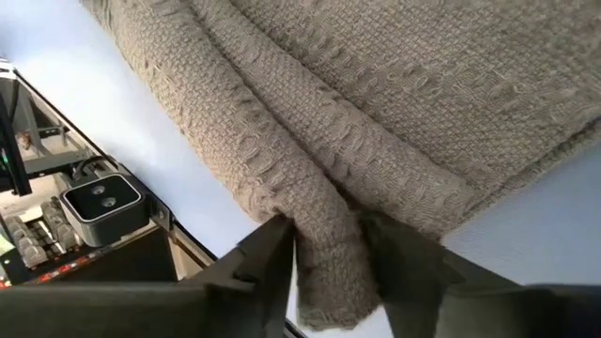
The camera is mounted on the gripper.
How much should the end effector move right or left, up or down, and forward or back to get to the cloth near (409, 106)?
(1) 2 cm left; 4 cm up; 0 cm back
(2) 2 cm left; 4 cm down; 0 cm back
(3) 2 cm right; 4 cm down; 0 cm back
(4) 2 cm right; 4 cm up; 0 cm back
4
